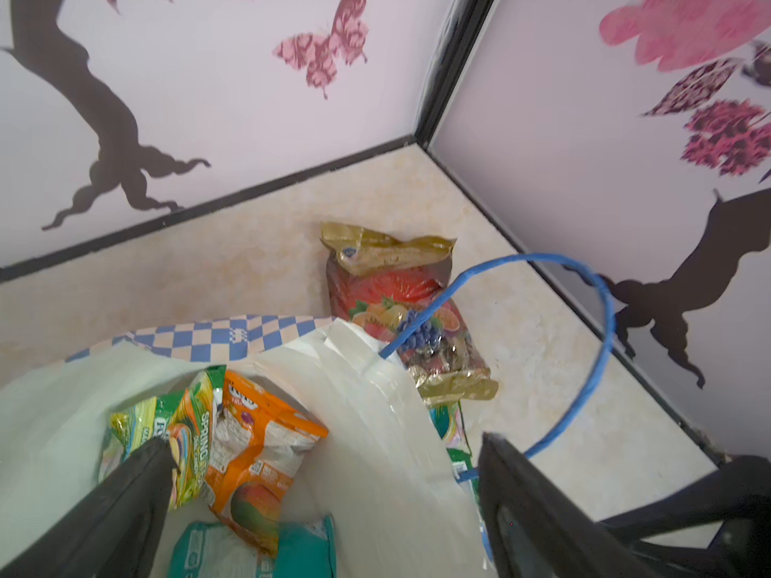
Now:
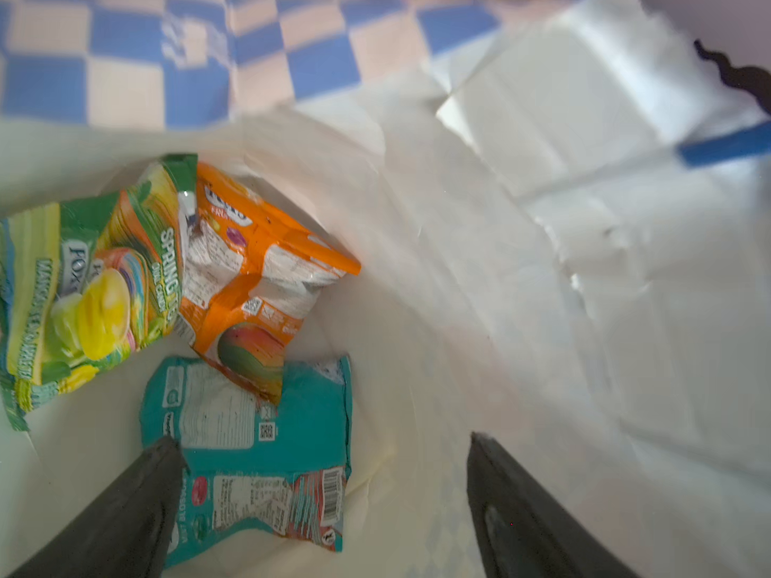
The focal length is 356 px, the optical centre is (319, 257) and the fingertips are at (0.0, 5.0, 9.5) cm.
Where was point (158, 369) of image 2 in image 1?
[184, 533]
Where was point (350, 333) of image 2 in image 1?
[330, 492]
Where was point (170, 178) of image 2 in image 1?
[209, 380]
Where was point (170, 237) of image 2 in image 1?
[206, 418]
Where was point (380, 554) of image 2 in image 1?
out of view
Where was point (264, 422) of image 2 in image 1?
[263, 574]
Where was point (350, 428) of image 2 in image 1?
out of view
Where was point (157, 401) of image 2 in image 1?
[181, 563]
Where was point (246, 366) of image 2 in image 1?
[250, 518]
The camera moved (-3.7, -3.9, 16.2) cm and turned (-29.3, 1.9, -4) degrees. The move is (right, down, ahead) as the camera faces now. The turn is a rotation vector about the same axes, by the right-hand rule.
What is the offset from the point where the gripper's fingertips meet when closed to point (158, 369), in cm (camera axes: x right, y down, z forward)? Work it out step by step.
Match in image 1: (184, 533)
Lens distortion: small, but non-square pixels can throw off triangulation
Estimated depth ≈ 28.1 cm
Right of the camera ≈ -12.7 cm
Down from the camera ≈ 8.3 cm
From the fingertips = (right, down, depth) − fingertips = (-12.7, 8.3, 28.1) − (0.0, 5.0, 9.5) = (-12.7, 3.3, 18.6) cm
If I closed now, would that point be between the fingertips? no
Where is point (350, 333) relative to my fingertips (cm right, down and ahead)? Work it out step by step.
Match in image 1: (330, 492)
Lens distortion: small, but non-square pixels can throw off triangulation
Estimated depth ≈ 29.5 cm
Right of the camera ≈ 2.6 cm
Down from the camera ≈ 5.9 cm
From the fingertips = (right, down, depth) − fingertips = (2.6, 5.9, 29.5) − (0.0, 5.0, 9.5) = (2.6, 0.9, 20.0) cm
If I closed now, would that point be between the fingertips? no
